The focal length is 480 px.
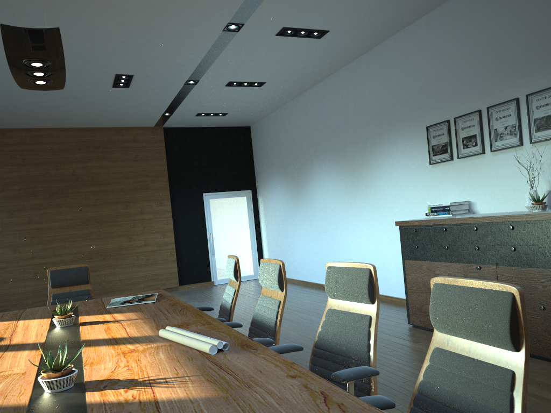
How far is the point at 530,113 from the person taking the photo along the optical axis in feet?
15.3

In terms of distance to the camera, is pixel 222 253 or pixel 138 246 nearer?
pixel 138 246

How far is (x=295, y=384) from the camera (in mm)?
1688

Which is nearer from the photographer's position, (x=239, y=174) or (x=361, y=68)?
(x=361, y=68)

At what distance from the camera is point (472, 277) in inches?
181

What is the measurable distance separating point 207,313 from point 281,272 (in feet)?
15.8

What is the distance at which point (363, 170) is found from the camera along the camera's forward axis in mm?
7387

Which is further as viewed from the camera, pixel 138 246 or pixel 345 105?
pixel 138 246

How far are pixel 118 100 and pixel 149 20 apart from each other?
3309 millimetres

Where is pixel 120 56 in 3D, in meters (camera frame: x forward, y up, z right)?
(6.23, 2.25, -2.03)

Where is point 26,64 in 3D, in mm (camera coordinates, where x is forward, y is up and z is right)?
(3044, 1046, -1589)

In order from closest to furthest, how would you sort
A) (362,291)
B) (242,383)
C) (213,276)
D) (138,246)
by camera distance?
(242,383), (362,291), (138,246), (213,276)

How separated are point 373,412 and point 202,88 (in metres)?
7.41

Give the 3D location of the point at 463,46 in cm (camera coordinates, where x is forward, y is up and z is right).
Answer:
(536, 205, 211)

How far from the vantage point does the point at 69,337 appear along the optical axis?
2906 millimetres

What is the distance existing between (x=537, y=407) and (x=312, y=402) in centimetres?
234

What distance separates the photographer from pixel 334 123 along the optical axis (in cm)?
804

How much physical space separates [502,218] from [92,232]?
8290mm

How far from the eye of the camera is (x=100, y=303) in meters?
4.23

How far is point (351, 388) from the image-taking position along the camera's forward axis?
7.00 ft

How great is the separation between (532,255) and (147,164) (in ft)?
27.5

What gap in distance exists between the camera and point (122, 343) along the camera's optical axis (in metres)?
2.59

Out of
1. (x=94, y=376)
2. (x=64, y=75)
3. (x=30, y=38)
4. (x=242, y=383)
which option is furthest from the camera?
(x=64, y=75)
